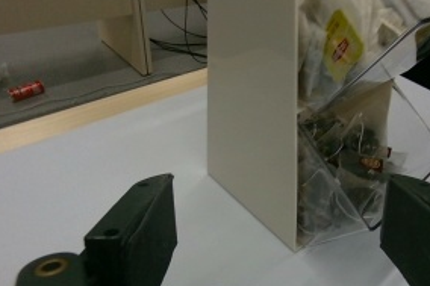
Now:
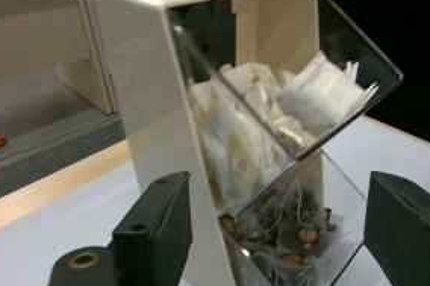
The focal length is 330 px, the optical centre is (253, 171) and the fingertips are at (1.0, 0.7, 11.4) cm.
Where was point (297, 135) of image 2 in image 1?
[397, 28]
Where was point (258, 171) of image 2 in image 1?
[360, 51]
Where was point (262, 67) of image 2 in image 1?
out of view
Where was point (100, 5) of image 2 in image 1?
out of view
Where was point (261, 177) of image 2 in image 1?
[361, 59]
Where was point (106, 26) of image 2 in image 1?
out of view
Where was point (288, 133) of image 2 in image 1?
[388, 25]
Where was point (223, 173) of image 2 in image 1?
[314, 62]
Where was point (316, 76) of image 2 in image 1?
out of view
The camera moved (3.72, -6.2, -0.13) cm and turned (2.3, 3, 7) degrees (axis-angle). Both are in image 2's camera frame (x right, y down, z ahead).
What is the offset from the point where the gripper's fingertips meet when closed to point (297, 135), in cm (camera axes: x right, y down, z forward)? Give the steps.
Match in image 1: (397, 28)
Lens distortion: small
Corrected for the turn = (397, 28) rotated by (-2.3, -3, -7) degrees = (358, 31)
Shift in y = 31 − 135 = -104 px
Pixels from centre = 31 − 171 = -140 px
Depth = (focal length × move down − pixels from centre × move ahead) / shift = (330 × (-6.2) − (-140) × (-0.13)) / (-104) = (-2046 − 18.2) / (-104) = -2064.2 / (-104) = 19.8 cm
Right of the camera = (x − centre x) × depth / focal length = (297 − 253) × 19.8 / 330 = 2.6 cm
Down from the camera = (y − centre y) × depth / focal length = (135 − 171) × 19.8 / 330 = -2.2 cm
Offset = (right, down, depth) − fingertips = (2.6, -2.2, 19.8) − (1.0, 0.7, 11.4) = (1.6, -2.9, 8.4) cm
Between the fingers? no
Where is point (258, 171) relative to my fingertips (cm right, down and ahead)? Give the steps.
Match in image 1: (360, 51)
Lens distortion: small
Corrected for the turn = (360, 51) rotated by (-2.3, -3, -7) degrees = (326, 57)
Shift in y = 57 − 171 = -114 px
Pixels from centre = 57 − 171 = -114 px
Depth = (focal length × move down − pixels from centre × move ahead) / shift = (330 × (-6.2) − (-114) × (-0.13)) / (-114) = (-2046 − 14.82) / (-114) = -2060.82 / (-114) = 18.1 cm
Right of the camera = (x − centre x) × depth / focal length = (258 − 253) × 18.1 / 330 = 0.3 cm
Down from the camera = (y − centre y) × depth / focal length = (171 − 171) × 18.1 / 330 = 0.0 cm
Offset = (right, down, depth) − fingertips = (0.3, 0.0, 18.1) − (1.0, 0.7, 11.4) = (-0.7, -0.7, 6.7) cm
Between the fingers? no
